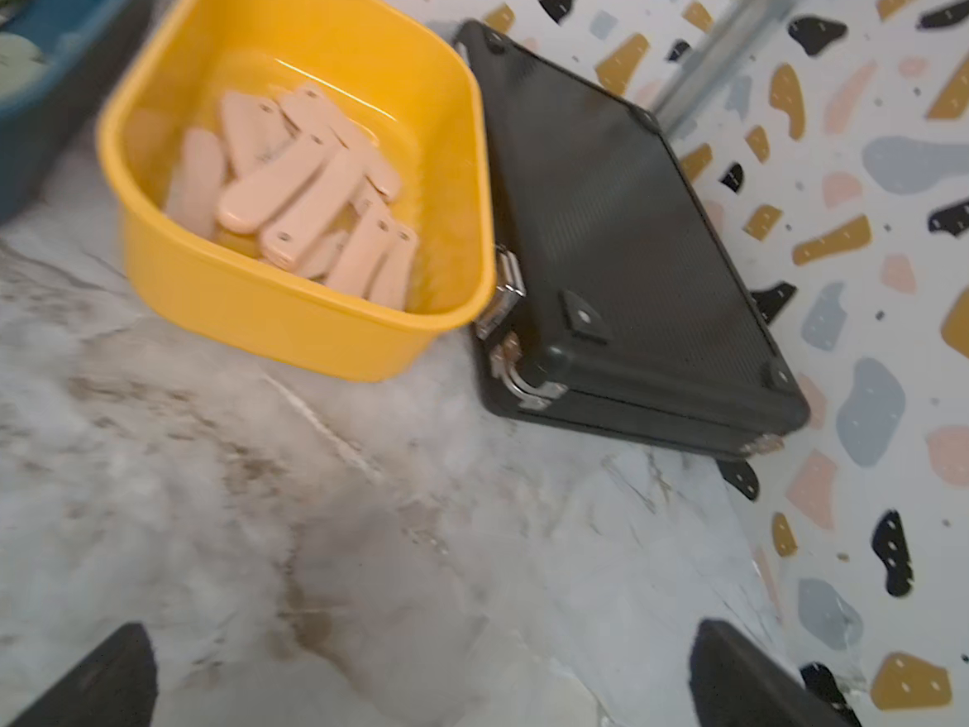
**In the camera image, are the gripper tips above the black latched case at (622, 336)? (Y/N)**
N

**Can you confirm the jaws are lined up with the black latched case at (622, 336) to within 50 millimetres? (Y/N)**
N

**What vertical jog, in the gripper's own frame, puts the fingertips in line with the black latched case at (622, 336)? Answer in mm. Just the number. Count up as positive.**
-39

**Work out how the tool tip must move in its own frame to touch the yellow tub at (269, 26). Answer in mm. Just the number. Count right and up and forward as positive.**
(-101, +93, +329)

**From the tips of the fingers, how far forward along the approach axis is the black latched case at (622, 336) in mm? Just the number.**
191

